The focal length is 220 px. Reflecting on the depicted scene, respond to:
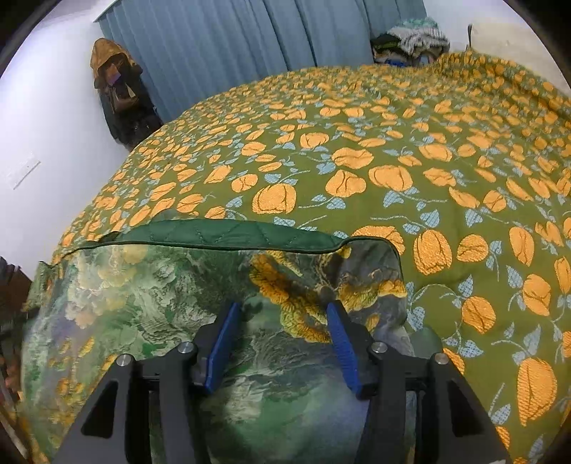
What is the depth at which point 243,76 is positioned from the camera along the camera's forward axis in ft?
5.209

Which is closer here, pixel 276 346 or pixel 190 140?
pixel 276 346

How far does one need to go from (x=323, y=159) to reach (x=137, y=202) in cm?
32.2

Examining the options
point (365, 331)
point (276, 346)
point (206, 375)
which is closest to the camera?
point (206, 375)

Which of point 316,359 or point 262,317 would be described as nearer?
point 316,359

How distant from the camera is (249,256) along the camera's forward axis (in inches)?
5.01

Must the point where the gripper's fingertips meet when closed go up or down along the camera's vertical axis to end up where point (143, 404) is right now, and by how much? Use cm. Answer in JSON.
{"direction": "down", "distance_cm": 2.0}

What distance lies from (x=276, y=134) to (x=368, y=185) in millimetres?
218

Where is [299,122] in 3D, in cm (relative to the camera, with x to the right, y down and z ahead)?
(3.4, -23.1, 36.5)

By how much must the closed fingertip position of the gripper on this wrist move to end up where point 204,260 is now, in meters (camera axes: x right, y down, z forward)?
(-0.049, -0.028, 0.002)

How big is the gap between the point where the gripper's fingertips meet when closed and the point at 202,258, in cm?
5.8

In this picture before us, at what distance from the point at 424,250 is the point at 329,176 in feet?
0.413

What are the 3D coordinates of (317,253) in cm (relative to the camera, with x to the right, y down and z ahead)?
(2.0, 0.4, 12.5)

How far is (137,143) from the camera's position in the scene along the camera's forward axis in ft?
5.672

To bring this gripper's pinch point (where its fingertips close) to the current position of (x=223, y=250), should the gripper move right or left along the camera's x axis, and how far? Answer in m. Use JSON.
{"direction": "left", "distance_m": 0.036}

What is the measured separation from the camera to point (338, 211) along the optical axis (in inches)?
7.29

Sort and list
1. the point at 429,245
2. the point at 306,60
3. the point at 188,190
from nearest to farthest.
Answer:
1. the point at 429,245
2. the point at 188,190
3. the point at 306,60

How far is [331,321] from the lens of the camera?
0.103 metres

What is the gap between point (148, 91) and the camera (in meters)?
1.599

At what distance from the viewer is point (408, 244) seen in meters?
0.146

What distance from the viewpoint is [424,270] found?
0.431 ft

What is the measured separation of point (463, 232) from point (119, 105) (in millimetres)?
2335

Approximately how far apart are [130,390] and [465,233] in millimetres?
223

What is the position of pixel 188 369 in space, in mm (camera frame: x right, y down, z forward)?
(-33, 44, 64)

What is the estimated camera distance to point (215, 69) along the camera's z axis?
1.514 metres

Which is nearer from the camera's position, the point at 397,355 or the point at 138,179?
the point at 397,355

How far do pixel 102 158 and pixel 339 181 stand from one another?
232.8cm
